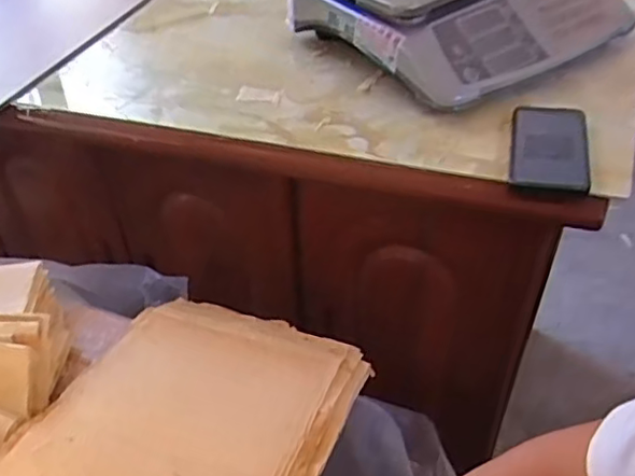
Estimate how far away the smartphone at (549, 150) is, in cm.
71.4
